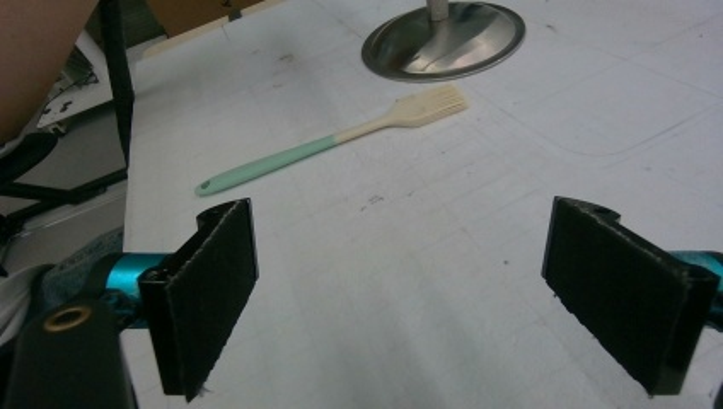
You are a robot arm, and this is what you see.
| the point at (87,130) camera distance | 178.5 cm |
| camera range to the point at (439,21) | 34.7 cm |
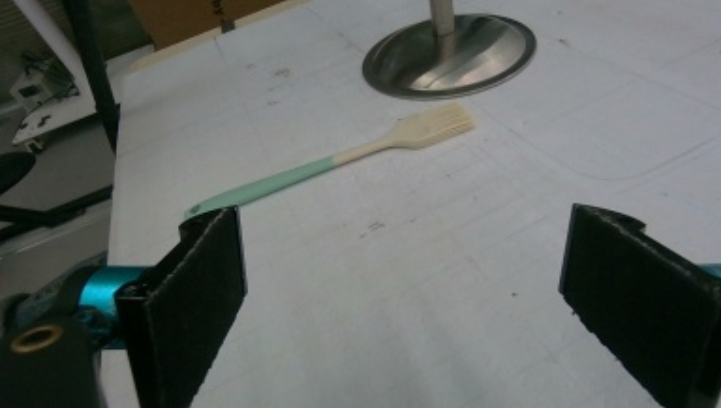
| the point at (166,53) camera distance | 53.5 cm |
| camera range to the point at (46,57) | 216.0 cm |
